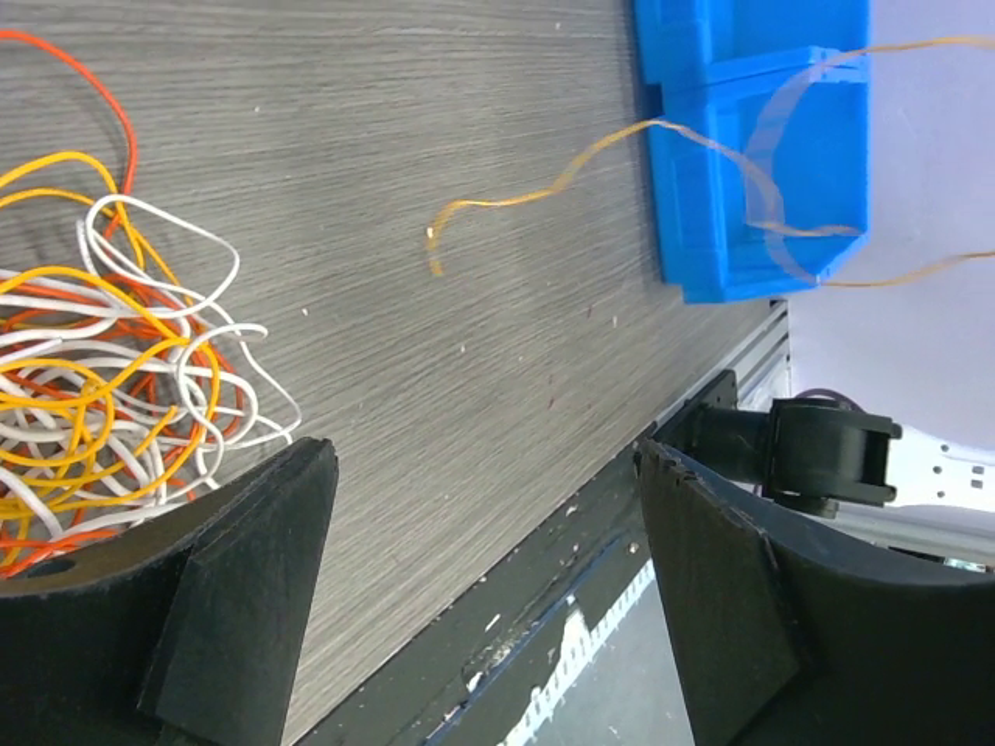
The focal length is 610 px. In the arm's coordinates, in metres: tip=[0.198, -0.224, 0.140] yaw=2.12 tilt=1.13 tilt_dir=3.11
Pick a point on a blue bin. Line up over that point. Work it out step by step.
Blue bin: at (712, 255)
Where the gripper would land: (254, 421)
Error right in the image: about 0.330 m
Error up in the image: about 0.098 m
Image right, in the arm's axes = (cos(yaw), sin(yaw)) = (cos(2.12), sin(2.12)) = (-0.522, 0.853)
Image up, in the arm's axes = (-sin(yaw), cos(yaw)) = (-0.853, -0.522)
Move = error right * image right + error up * image up = 0.330 * (-0.522, 0.853) + 0.098 * (-0.853, -0.522) = (-0.256, 0.230) m
Goal = tip + move = (0.198, -0.224) + (-0.256, 0.230) = (-0.058, 0.006) m
Length of the move = sqrt((-0.256)^2 + 0.230^2) = 0.344 m
Lined up before the move (within 0.02 m)? 0.344 >= 0.02, so no
